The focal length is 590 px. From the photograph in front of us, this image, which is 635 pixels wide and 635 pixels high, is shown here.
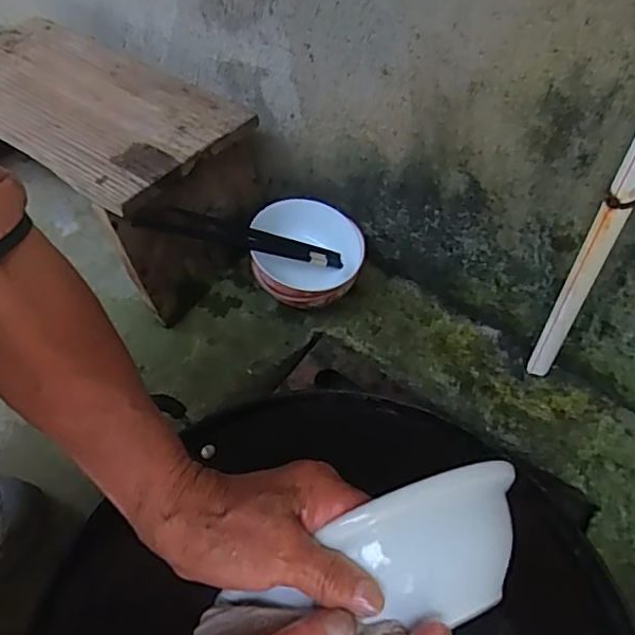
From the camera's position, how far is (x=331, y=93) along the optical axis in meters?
0.60

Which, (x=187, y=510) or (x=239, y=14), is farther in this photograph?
(x=239, y=14)

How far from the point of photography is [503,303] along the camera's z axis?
636mm

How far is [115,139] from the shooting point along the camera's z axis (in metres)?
0.61

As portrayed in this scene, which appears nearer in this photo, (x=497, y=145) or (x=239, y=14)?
(x=497, y=145)

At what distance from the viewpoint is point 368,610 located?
298mm

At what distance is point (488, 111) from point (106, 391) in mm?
379

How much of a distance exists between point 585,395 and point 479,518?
0.34 metres

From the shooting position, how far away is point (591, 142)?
449mm

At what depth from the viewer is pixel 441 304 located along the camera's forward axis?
690 mm

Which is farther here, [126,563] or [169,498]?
[126,563]

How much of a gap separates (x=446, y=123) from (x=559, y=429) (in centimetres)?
32.0

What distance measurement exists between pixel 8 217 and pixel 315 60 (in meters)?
0.38

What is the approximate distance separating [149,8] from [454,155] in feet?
1.46

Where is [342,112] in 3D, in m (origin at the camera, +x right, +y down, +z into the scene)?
(0.027, -0.218, 0.605)

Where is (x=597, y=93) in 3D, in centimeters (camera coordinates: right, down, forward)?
(20.4, -16.4, 42.0)

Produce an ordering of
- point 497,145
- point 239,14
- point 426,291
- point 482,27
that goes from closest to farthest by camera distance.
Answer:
1. point 482,27
2. point 497,145
3. point 239,14
4. point 426,291

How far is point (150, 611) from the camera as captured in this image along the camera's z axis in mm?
508

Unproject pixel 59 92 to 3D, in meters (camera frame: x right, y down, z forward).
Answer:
(-0.301, -0.263, 0.659)

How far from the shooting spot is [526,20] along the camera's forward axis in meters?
0.42

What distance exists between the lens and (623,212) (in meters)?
0.45

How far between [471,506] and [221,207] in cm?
48.8

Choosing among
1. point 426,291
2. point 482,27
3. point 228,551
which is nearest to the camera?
point 228,551
